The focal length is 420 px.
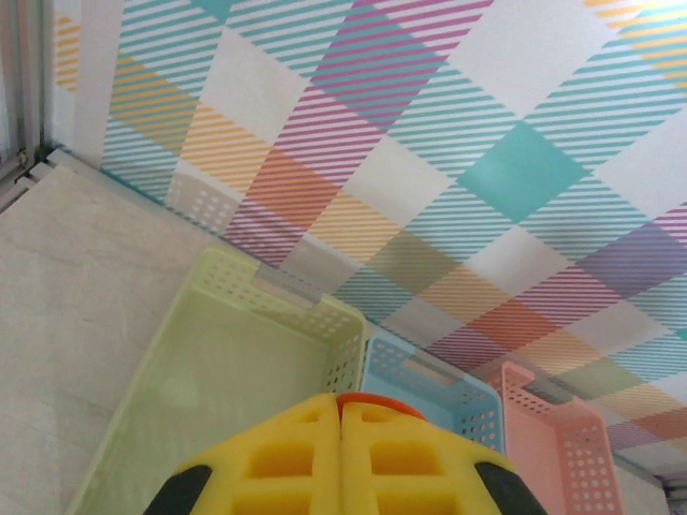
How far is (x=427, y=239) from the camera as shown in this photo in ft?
1.638

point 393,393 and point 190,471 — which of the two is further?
point 393,393

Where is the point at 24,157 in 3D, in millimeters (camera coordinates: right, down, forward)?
(-377, -123, 502)

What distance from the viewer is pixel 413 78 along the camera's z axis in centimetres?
36.8

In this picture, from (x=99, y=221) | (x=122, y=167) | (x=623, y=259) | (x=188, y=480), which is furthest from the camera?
(x=122, y=167)

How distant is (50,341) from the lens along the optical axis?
1.318ft

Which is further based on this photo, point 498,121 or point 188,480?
point 498,121

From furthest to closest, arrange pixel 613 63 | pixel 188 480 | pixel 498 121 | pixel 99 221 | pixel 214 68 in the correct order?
pixel 99 221, pixel 214 68, pixel 498 121, pixel 613 63, pixel 188 480

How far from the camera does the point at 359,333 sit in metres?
0.498

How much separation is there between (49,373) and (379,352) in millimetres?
345

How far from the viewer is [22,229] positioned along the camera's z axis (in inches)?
17.35

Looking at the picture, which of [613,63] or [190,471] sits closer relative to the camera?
[190,471]

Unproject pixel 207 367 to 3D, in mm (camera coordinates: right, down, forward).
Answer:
(-142, 119, 459)

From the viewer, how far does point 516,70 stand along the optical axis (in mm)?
343

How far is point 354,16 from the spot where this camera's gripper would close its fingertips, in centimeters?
34.3

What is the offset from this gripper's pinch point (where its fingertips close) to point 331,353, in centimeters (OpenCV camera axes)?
(-0.9, 8.5, 44.3)

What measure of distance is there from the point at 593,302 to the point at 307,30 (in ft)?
1.464

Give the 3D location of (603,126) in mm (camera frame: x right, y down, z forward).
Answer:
(229, -114, 359)

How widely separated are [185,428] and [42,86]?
0.398 meters

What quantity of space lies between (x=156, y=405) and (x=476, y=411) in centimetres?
40.2

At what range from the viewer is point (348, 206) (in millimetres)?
491

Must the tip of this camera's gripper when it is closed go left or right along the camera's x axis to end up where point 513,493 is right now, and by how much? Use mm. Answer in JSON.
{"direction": "right", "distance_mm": 23}

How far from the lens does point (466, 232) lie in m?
0.478

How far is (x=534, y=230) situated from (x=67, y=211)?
1.709ft

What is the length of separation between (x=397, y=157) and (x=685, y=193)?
26.7cm

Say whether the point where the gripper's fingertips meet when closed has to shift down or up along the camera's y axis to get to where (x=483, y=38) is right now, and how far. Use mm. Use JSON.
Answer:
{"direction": "up", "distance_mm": 211}

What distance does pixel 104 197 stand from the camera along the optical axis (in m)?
0.506
